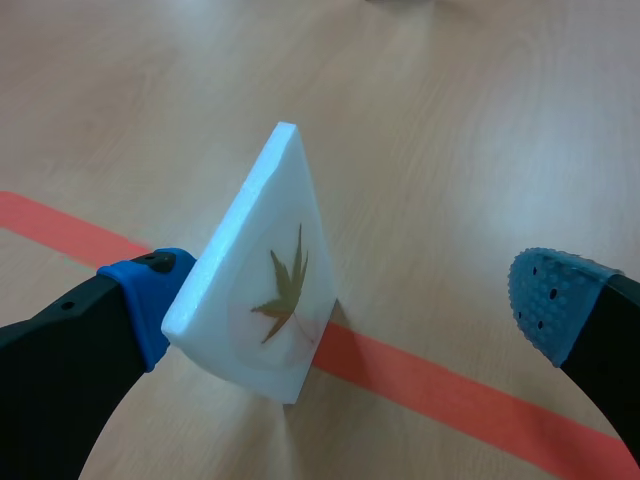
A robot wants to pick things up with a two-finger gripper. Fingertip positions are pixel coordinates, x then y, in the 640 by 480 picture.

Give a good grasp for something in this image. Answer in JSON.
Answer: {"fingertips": [[212, 431], [315, 174]]}

